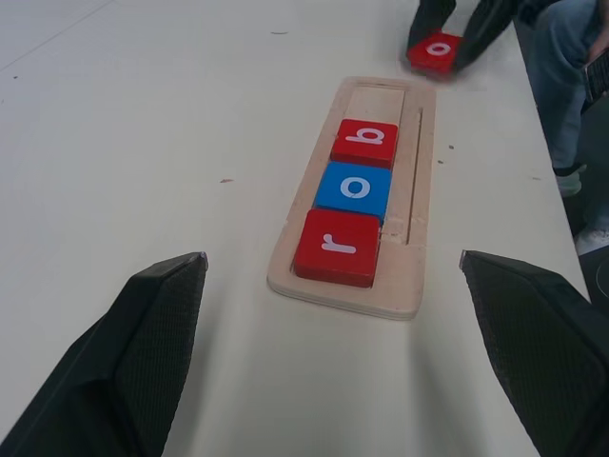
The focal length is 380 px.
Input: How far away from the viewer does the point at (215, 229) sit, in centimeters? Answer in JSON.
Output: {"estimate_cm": 18.5}
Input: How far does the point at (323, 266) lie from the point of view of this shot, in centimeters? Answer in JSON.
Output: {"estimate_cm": 15.0}
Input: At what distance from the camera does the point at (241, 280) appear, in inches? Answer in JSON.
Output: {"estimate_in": 6.5}
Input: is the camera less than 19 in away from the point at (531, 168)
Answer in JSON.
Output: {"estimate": true}
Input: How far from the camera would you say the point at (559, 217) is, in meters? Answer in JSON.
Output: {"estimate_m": 0.182}
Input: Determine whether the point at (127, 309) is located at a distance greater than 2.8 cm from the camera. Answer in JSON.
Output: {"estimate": true}
